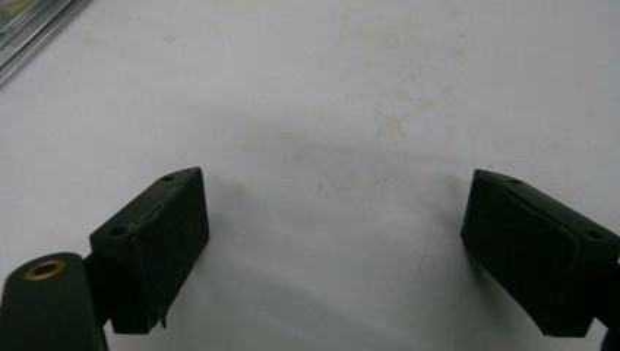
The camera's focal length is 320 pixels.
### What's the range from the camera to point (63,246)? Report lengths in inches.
3.9in from the camera.

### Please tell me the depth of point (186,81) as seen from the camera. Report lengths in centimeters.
It's 12.9cm away.

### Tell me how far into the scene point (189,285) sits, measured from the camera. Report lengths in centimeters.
It's about 9.5cm away.

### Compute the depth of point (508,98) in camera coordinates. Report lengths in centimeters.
The camera is 12.7cm from point (508,98).

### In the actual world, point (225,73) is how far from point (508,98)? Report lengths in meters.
Looks like 0.115m.

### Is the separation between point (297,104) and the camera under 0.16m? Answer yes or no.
Yes

